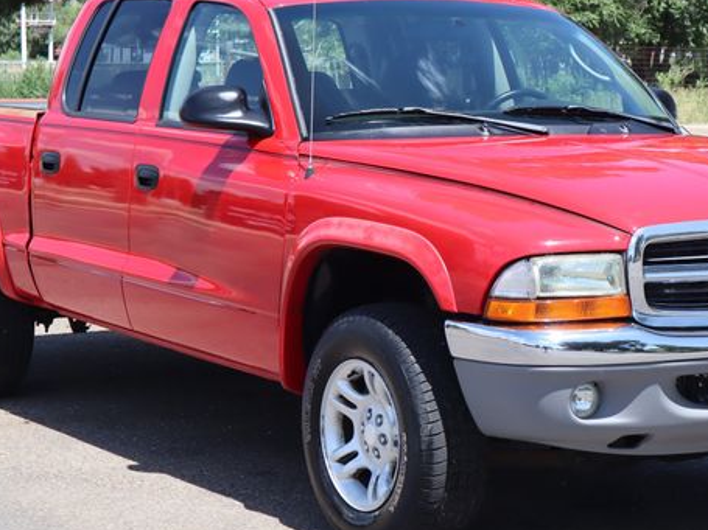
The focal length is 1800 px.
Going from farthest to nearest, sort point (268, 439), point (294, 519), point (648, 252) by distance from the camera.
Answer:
point (268, 439)
point (294, 519)
point (648, 252)

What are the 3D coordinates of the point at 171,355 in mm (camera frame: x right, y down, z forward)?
(-960, 476, 9540)

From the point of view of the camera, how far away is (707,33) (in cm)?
4960

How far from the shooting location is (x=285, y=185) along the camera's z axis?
6.07m

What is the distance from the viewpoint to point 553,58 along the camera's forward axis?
7.01 meters

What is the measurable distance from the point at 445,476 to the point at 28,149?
305cm

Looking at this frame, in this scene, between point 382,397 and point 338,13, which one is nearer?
point 382,397

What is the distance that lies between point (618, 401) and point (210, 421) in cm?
308

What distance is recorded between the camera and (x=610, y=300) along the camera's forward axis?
513 cm

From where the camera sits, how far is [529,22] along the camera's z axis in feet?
23.3

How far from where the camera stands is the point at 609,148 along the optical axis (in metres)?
5.98

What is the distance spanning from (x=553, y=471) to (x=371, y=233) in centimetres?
181

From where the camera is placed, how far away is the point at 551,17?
7307 millimetres

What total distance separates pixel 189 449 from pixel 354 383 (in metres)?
1.73

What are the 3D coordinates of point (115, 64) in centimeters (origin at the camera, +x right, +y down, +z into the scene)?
(-98, -83, 742)

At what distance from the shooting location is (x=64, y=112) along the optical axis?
7.59m

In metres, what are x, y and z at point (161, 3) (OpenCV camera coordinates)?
(-0.77, -1.05, 7.23)

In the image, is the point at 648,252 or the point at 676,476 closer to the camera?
the point at 648,252

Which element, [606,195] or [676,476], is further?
[676,476]

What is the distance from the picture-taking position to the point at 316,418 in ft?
19.2

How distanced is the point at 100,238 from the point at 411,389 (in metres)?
2.20

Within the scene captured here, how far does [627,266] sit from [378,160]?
3.44 ft

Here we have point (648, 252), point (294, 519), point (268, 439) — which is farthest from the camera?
point (268, 439)
